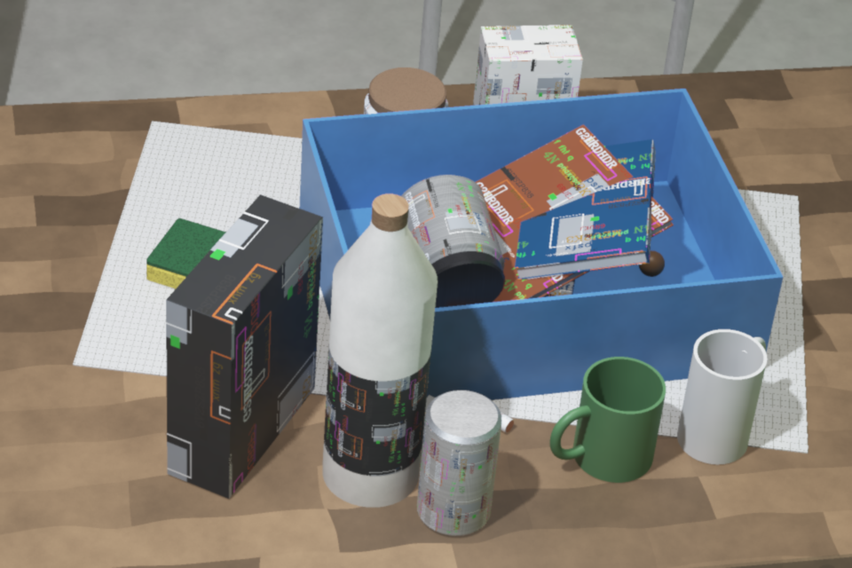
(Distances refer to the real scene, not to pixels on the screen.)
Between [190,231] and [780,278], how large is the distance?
583mm

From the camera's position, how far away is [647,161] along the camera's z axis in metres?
2.25

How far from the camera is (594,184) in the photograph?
7.337 feet

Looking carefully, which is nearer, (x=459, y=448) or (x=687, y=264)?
(x=459, y=448)

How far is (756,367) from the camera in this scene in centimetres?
207.1

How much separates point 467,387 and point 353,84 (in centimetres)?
155.6

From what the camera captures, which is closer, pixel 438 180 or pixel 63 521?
pixel 63 521

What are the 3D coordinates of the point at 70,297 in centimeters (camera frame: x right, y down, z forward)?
(-34.6, 1.3, 220.8)

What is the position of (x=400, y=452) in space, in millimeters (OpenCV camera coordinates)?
(-22, 147, 1988)

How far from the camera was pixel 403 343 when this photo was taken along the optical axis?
1899 millimetres

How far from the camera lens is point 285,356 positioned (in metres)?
2.03

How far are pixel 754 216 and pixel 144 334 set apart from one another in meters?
0.66

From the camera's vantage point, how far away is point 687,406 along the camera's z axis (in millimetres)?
2077

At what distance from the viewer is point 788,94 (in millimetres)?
2549

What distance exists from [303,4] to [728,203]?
5.469 feet

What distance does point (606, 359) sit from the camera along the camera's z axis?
206.1 centimetres

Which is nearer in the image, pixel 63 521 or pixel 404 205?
pixel 404 205
